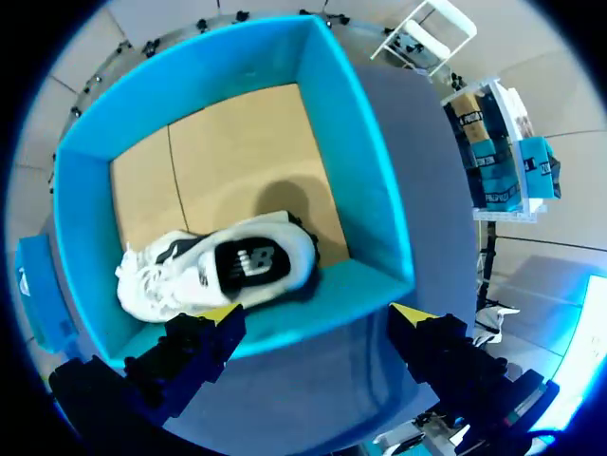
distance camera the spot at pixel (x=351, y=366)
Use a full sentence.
The camera's distance to the spot at pixel (x=351, y=366) comes out to 314mm.
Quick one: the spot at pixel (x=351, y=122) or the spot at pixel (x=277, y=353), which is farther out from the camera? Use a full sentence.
Of the spot at pixel (x=277, y=353) and the spot at pixel (x=351, y=122), the one sitting further away is the spot at pixel (x=277, y=353).
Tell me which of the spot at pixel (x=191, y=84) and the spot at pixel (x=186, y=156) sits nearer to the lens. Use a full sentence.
Checking the spot at pixel (x=191, y=84) against the spot at pixel (x=186, y=156), the one with less depth is the spot at pixel (x=191, y=84).
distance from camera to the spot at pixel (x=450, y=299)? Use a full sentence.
Seen from the camera, the spot at pixel (x=450, y=299) lies at a depth of 355mm.
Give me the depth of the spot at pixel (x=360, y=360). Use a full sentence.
The camera is separated from the spot at pixel (x=360, y=360) by 317mm.
